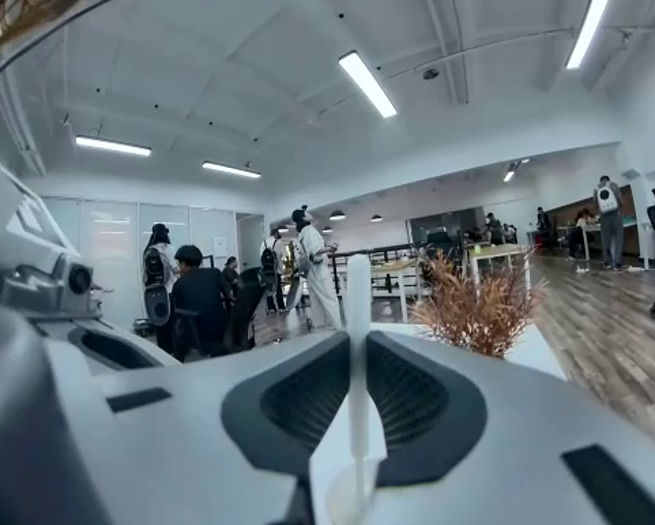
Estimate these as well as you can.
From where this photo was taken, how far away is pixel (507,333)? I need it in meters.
about 0.212 meters
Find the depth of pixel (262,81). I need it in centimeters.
about 230.5 centimeters
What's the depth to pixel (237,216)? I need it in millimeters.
about 4986 millimeters
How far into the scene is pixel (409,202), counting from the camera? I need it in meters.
about 4.869 meters
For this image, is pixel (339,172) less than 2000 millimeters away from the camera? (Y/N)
N
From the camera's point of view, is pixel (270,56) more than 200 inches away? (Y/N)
N
